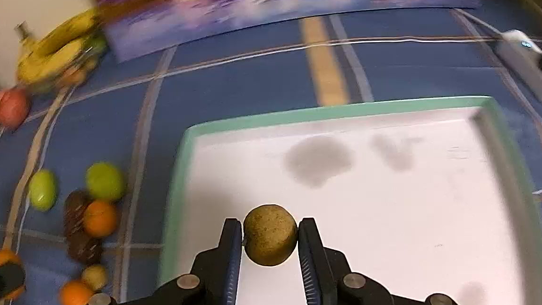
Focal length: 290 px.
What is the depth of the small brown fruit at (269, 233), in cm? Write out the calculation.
True size ≈ 2.6 cm
Edge pixels: (269, 204), (271, 266)
Size in the image = √((271 − 269)² + (266 − 204)²) = 62 px
Depth = focal length × true size ÷ size in the image = 290 × 2.6 ÷ 62 = 12.2 cm
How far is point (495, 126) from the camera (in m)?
0.206
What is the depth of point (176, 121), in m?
0.305
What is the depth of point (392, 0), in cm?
34.2
